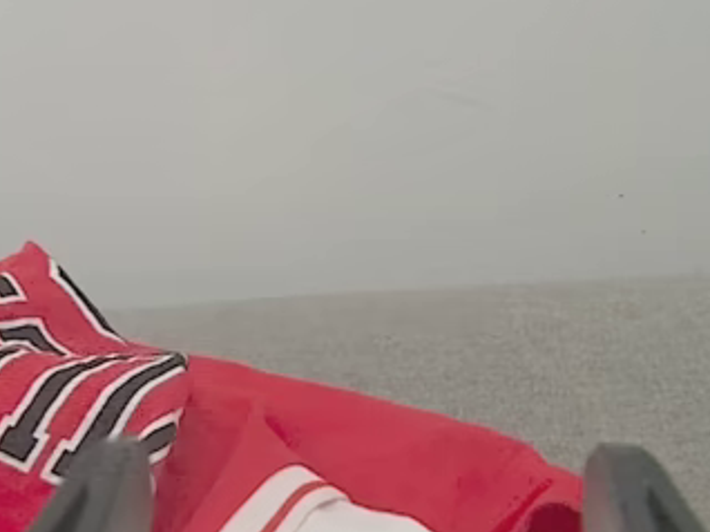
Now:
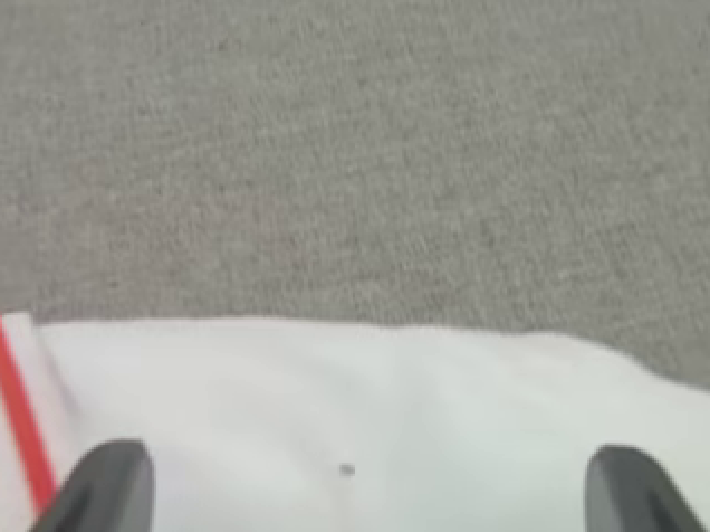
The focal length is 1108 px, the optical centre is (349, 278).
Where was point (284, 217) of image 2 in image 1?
out of view
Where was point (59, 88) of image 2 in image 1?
[583, 441]
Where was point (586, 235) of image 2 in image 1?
out of view
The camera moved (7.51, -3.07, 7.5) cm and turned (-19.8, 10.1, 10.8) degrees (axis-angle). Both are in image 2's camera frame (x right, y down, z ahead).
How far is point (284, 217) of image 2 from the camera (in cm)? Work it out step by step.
Same point in image 1: out of view, so can't triangulate
Depth ≈ 21.8 cm
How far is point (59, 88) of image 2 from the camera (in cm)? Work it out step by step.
Same point in image 1: (583, 441)
Lens distortion: small
Corrected for the turn = (583, 441) rotated by (19.8, -10.1, -10.8) degrees = (375, 28)
Disparity in x = 375 - 59 = 316 px
Pixels from centre = 375 - 349 = 26 px
Depth = (focal length × move right - pixels from centre × move ahead) / disparity = (1108 × 7.51 - 26 × 7.5) / 316 = (8321.08 - 195) / 316 = 8126.08 / 316 = 25.7 cm
